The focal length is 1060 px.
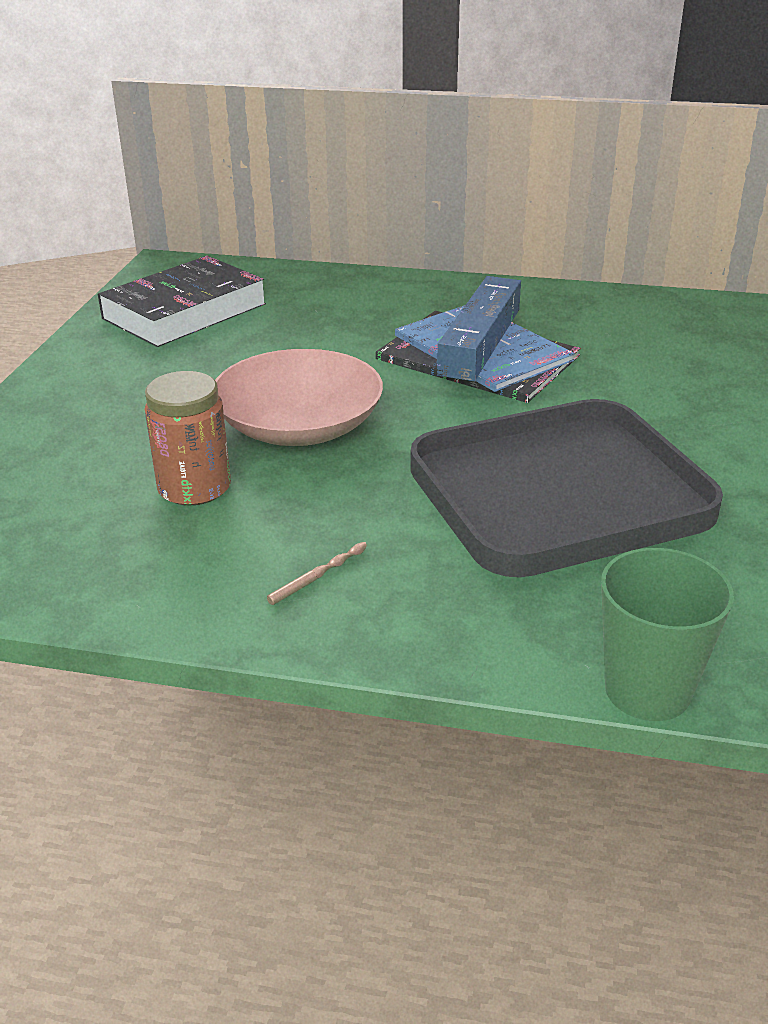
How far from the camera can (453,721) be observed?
0.815 meters

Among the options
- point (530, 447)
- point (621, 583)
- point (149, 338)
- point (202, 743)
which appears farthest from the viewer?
point (202, 743)

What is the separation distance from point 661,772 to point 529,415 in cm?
86.6

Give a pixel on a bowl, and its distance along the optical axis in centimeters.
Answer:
(298, 395), 118.5 centimeters

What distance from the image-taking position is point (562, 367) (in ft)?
4.077

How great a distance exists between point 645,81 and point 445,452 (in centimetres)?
349.5

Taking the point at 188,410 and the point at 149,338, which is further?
the point at 149,338

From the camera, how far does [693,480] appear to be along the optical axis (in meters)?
1.027

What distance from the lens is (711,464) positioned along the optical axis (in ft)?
3.520

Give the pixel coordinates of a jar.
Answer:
(187, 437)

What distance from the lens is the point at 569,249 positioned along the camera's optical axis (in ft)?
4.726

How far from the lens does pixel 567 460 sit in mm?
1076

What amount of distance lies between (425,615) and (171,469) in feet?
0.938

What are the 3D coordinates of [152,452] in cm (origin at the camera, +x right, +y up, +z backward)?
(-21.8, 5.6, -100.1)

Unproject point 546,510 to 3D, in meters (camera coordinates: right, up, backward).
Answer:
(0.154, 0.001, -1.004)

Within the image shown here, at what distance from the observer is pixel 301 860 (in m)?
1.597

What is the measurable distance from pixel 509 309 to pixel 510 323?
25 millimetres

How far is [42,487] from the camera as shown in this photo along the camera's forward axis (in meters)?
1.049
